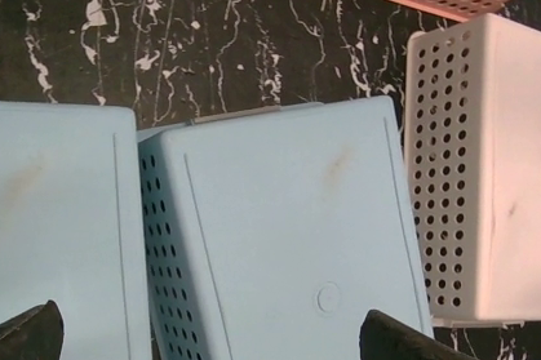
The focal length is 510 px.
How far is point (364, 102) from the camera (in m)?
0.37
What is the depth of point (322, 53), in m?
0.46
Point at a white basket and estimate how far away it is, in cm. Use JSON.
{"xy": [509, 107], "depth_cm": 43.8}
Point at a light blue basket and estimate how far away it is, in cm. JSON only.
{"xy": [279, 217], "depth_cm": 33.7}
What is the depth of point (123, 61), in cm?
37.7
